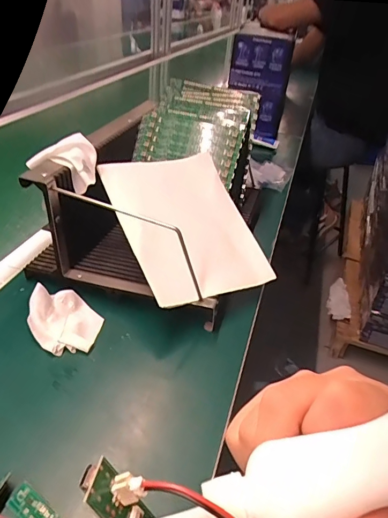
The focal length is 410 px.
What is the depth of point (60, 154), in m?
0.518
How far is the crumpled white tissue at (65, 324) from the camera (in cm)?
50.7
